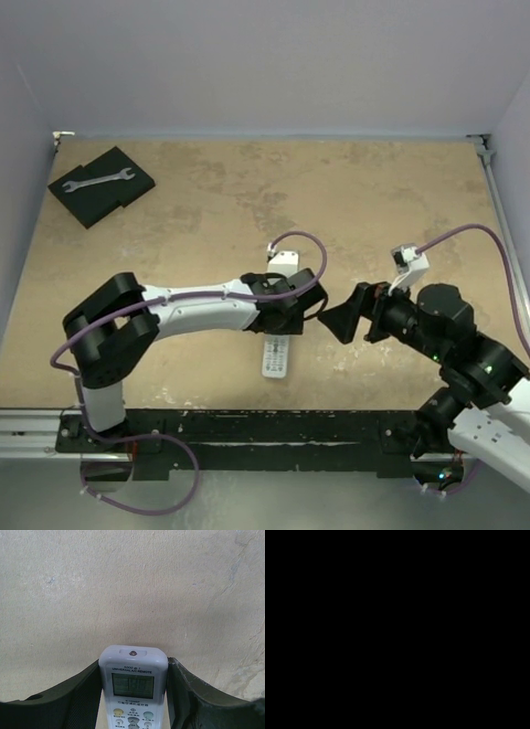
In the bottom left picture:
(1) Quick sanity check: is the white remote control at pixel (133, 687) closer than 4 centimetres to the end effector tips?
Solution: Yes.
